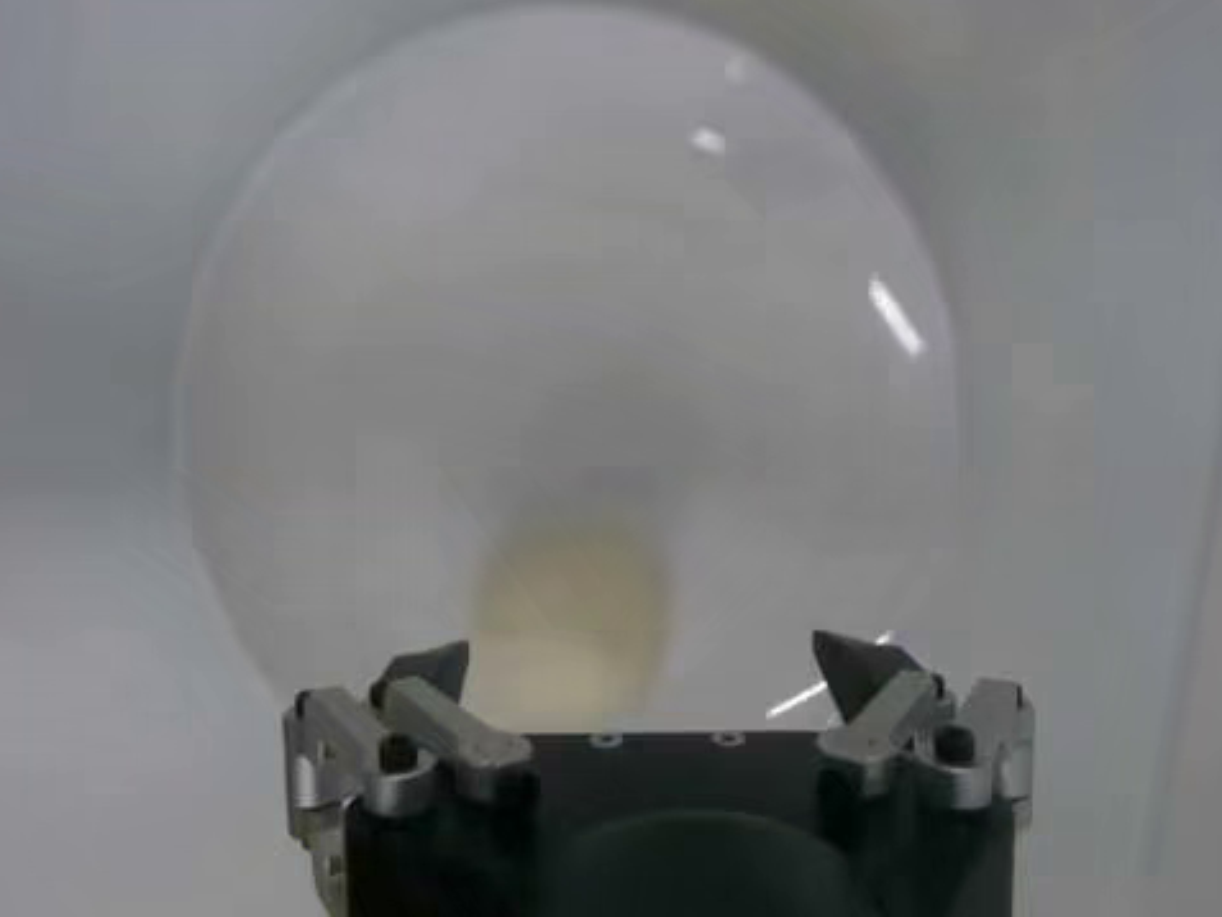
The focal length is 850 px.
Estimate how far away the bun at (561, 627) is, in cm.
36.7
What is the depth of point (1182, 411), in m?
0.456
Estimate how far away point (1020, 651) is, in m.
0.437
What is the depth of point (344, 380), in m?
0.324
